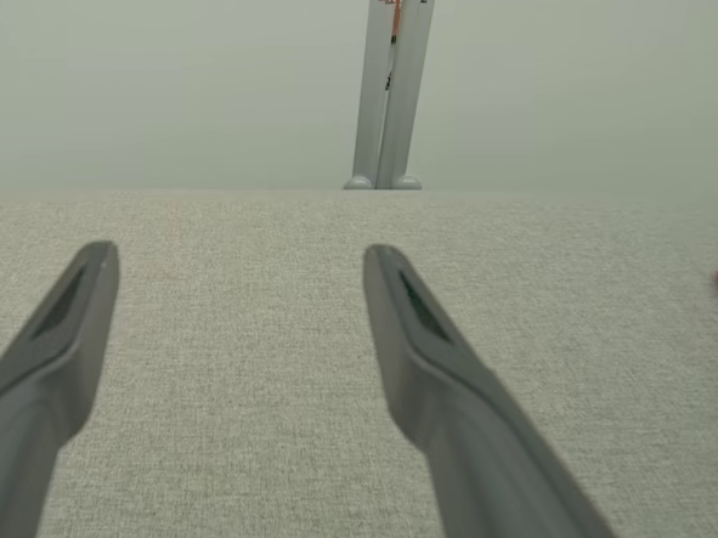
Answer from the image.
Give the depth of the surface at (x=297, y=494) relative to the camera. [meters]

around 0.236 meters

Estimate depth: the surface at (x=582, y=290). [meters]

around 0.376 meters

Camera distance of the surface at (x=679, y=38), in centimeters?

around 80.1 centimeters

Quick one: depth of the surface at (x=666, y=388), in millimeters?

around 315 millimeters

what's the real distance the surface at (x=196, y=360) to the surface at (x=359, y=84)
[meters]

around 0.545 meters

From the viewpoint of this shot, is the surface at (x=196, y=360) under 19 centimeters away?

no

